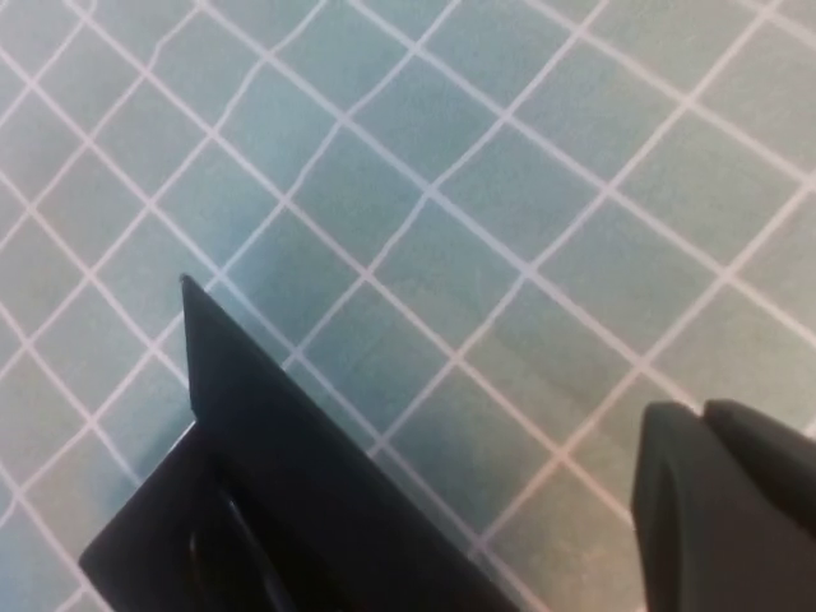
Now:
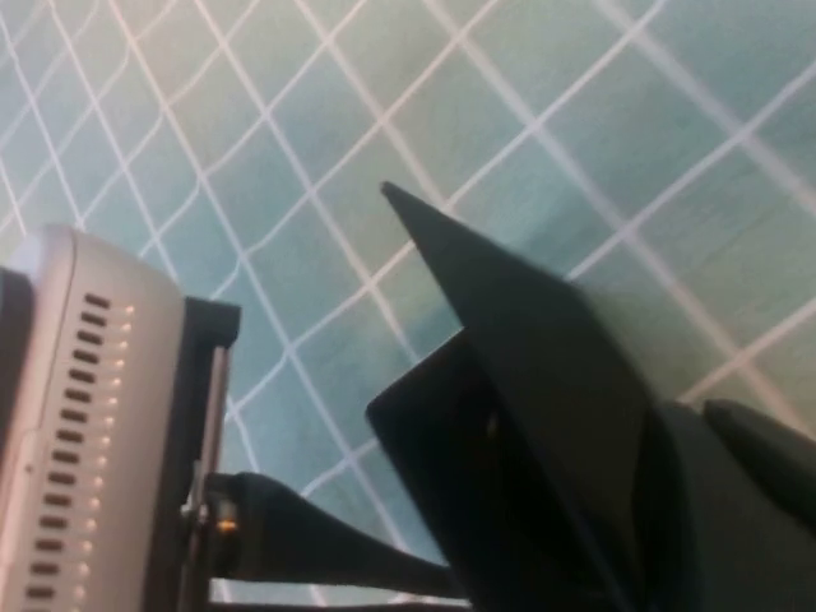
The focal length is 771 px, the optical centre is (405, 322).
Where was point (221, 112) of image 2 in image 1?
out of view
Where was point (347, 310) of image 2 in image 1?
[71, 449]
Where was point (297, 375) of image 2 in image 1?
[28, 517]
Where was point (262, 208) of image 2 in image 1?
out of view
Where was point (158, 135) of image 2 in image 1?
out of view
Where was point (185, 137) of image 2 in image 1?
out of view
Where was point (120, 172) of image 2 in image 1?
out of view
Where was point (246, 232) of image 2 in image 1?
out of view
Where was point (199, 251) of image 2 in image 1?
out of view
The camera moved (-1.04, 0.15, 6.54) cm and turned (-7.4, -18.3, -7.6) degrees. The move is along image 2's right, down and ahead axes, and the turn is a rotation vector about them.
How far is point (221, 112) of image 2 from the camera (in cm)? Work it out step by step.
In image 1: out of view, so can't triangulate
Estimated depth ≈ 33.2 cm
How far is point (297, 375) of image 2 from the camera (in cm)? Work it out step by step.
In image 1: (28, 517)
Lens distortion: small
With the camera's turn undone = (28, 517) rotated by (7.4, 18.3, 7.6) degrees = (291, 370)
Disparity in x = 291 - 297 = -6 px, too small to triangulate
Estimated depth ≈ 28.6 cm
